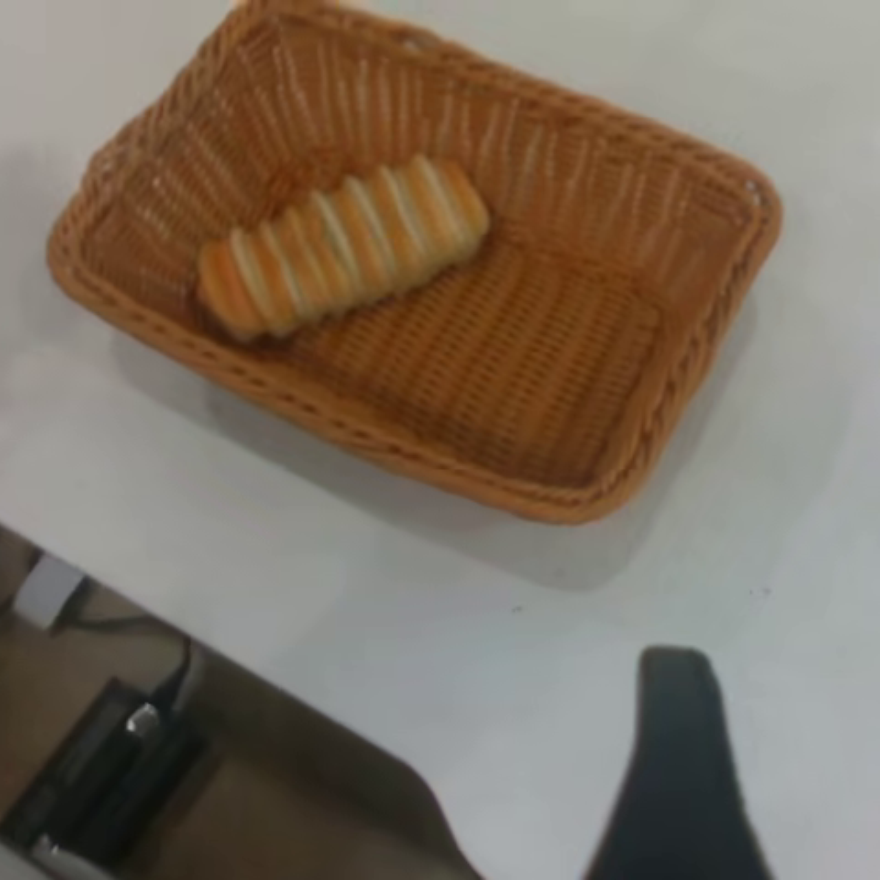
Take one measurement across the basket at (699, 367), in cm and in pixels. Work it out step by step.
Real size ≈ 28.8 cm
Edges: (144, 112), (700, 381)
Size in pixels = √((700 - 144)² + (381 - 112)²) = 618 px
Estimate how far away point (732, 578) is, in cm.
52.4
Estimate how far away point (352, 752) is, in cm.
136.4
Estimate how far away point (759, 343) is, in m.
0.572
